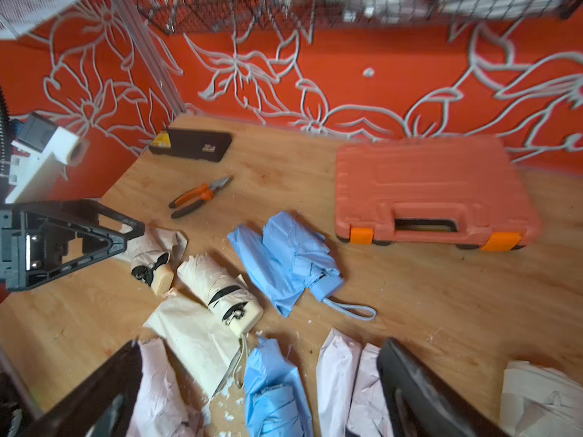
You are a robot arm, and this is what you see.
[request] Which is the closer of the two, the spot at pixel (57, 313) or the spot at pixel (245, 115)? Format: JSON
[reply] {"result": "spot at pixel (57, 313)"}
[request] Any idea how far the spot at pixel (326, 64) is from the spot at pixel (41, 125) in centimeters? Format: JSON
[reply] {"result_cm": 49.7}
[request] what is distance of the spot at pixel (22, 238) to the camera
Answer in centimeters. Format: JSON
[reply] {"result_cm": 19.1}
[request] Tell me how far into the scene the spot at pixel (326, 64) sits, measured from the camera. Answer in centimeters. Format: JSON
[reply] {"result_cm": 52.5}
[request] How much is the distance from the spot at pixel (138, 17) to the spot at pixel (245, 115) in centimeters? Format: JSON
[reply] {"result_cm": 36.6}
